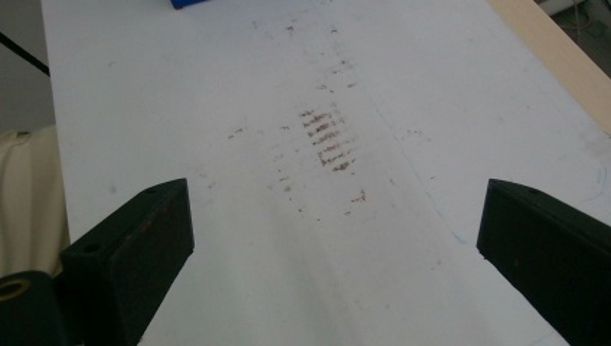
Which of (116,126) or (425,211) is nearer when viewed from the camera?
(425,211)

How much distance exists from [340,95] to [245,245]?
17.5cm

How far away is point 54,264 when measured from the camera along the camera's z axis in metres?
0.401

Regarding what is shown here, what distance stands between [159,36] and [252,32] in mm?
104

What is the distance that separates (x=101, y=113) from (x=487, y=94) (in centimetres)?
39.5

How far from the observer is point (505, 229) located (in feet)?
0.282

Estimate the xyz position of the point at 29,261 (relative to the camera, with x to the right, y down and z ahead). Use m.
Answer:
(-0.354, 0.113, 0.400)

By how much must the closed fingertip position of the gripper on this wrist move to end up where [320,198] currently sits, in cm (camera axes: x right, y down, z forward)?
(0.5, 1.3, 16.4)

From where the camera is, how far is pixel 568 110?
1.059ft

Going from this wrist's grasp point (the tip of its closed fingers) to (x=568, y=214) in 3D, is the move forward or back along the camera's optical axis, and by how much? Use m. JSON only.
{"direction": "back", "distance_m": 0.040}

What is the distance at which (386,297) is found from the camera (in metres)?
0.245

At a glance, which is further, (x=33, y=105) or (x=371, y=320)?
(x=33, y=105)

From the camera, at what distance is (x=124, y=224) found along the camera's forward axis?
0.069m

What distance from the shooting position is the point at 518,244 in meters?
0.081

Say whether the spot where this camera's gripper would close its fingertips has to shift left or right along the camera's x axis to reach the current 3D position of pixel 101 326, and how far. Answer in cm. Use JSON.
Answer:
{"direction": "left", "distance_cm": 4.9}

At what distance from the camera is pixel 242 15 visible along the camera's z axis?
14.23 inches

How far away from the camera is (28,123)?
114.4 centimetres

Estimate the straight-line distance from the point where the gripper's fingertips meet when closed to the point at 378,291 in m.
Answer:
0.167

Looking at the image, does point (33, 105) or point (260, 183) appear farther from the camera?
point (33, 105)

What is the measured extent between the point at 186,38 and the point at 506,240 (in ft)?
1.188

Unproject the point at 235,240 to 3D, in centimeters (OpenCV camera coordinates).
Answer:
(-5.7, 5.5, 26.0)

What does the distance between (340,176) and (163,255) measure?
0.219 m

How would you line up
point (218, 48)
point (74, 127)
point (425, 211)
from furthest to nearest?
point (218, 48)
point (74, 127)
point (425, 211)

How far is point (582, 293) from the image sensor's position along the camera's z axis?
0.065 m

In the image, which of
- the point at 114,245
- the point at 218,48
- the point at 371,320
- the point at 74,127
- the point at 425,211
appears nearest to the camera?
the point at 114,245

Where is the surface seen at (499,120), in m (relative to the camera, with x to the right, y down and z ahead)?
(0.198, -0.054, 0.315)

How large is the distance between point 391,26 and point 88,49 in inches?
13.35
